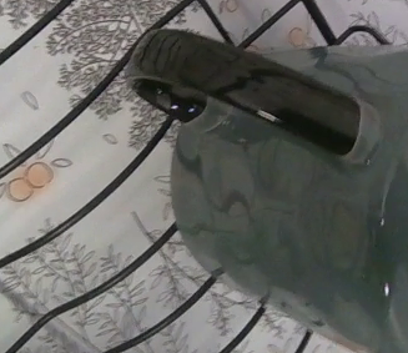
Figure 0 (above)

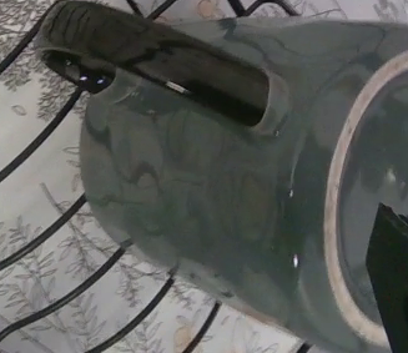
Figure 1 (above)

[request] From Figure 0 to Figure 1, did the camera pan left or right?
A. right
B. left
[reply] A. right
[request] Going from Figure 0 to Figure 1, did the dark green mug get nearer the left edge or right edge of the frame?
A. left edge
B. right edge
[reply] A. left edge
